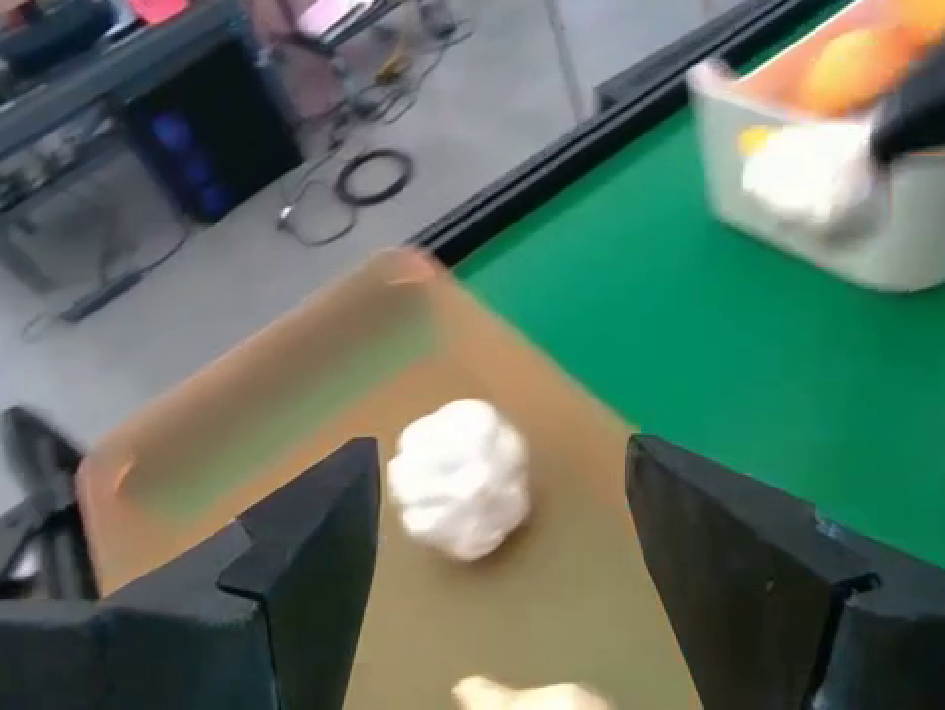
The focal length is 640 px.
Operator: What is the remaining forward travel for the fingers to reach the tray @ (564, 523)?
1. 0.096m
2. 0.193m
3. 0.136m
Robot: 3.
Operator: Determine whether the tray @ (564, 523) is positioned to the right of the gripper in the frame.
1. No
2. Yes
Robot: 2.
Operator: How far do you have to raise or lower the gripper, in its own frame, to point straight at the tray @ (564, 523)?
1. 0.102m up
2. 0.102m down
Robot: 2.
